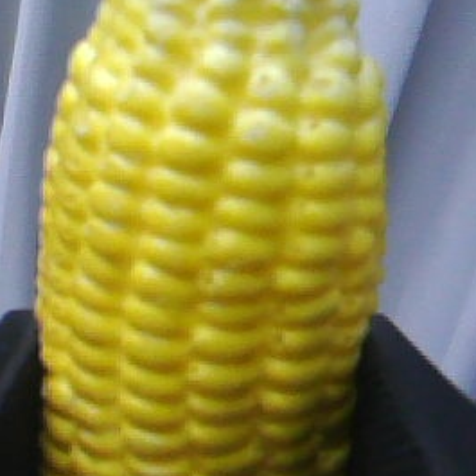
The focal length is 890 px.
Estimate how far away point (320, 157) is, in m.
0.093
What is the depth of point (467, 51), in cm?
60.8
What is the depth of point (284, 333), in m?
0.095
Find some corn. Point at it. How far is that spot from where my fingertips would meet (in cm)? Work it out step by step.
Where the fingertips would meet: at (205, 370), depth ≈ 12.0 cm
Corn: at (212, 220), depth ≈ 9.2 cm
Ahead = object depth − fingertip depth = 9.2 − 12.0 = -2.8 cm
Right of the fingertips ≈ 0.1 cm
Down from the fingertips ≈ -2.3 cm
Distance = √(ahead² + right² + down²) = √((-2.8)² + 0.1² + (-2.3)²) = 3.6 cm
